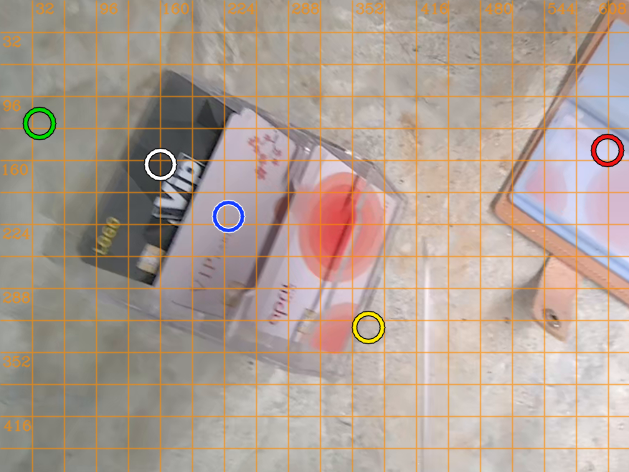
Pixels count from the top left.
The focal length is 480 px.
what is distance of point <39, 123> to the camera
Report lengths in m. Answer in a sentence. From where the picture was taken, point <39, 123> is about 0.317 metres away.
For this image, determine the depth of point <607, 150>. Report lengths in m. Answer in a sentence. In camera coordinates, point <607, 150> has a depth of 0.258 metres.
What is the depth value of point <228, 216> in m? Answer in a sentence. As far as I can tell, point <228, 216> is 0.235 metres from the camera.
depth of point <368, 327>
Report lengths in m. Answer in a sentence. The distance from the camera to point <368, 327> is 0.267 metres.
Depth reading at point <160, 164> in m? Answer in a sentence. Seen from the camera, point <160, 164> lies at a depth of 0.234 metres.
